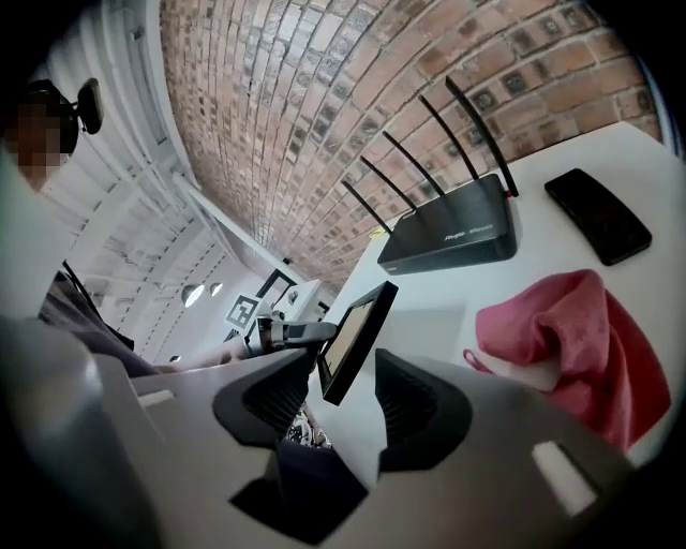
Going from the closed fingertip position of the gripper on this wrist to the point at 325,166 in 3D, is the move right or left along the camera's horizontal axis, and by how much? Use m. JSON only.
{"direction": "left", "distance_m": 0.050}

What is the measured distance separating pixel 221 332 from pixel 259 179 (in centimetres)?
448.1

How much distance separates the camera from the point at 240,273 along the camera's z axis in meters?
4.06

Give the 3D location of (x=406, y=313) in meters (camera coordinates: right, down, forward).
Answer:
(0.107, 0.071, 0.248)

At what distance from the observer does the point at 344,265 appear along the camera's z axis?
44.67 inches

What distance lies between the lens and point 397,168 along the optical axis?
41.8 cm

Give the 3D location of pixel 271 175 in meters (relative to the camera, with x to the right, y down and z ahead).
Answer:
(-0.352, -0.482, 0.727)

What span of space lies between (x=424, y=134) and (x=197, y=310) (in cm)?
516.5

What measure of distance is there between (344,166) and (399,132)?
0.727ft

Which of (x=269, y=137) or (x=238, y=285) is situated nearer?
(x=269, y=137)

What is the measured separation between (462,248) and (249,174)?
108.0 centimetres

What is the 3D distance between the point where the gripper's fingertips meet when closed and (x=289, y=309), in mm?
878

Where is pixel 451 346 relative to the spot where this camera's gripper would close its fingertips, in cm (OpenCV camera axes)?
(13.6, 3.7, 5.0)

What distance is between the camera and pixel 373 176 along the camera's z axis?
0.48m

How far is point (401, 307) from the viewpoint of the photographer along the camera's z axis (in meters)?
0.27

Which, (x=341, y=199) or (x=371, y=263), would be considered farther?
(x=341, y=199)

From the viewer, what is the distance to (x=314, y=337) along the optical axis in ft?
0.78

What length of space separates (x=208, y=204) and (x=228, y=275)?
10.749ft

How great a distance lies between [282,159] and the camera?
23.75 inches

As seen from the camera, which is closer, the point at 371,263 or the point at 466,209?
the point at 466,209

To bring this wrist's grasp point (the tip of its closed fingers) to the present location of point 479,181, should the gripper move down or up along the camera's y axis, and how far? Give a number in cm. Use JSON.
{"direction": "up", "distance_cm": 21.2}

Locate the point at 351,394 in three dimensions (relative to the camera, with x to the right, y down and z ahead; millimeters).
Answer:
(16, 194, 217)

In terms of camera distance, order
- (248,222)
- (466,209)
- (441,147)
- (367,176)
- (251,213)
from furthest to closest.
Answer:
(248,222) > (251,213) > (367,176) > (441,147) > (466,209)

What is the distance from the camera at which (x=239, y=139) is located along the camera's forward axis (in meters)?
0.60

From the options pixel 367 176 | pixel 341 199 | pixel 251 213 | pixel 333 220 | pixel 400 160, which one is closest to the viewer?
pixel 400 160

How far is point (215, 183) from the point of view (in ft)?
3.77

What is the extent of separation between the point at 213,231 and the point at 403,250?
3.42 meters
